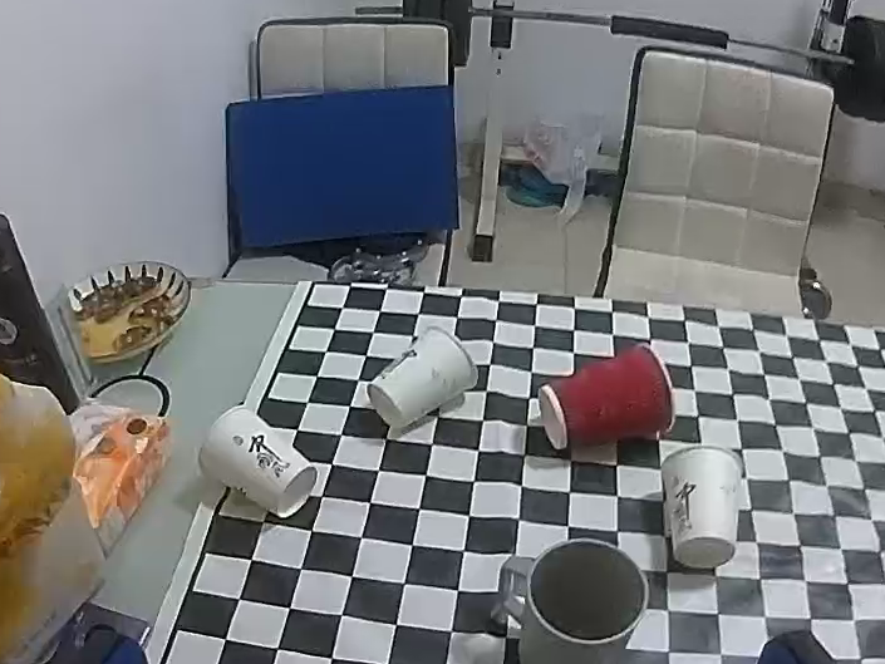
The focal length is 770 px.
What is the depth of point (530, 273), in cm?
217.5
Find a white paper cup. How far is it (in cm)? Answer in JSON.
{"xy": [701, 503], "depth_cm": 61.7}
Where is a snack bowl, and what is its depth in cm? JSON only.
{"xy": [128, 308], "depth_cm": 85.9}
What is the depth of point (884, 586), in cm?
61.8
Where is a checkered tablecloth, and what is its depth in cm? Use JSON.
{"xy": [819, 516], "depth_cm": 67.8}
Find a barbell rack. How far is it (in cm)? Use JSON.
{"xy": [630, 25], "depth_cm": 194.4}
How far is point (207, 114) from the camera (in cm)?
125.6
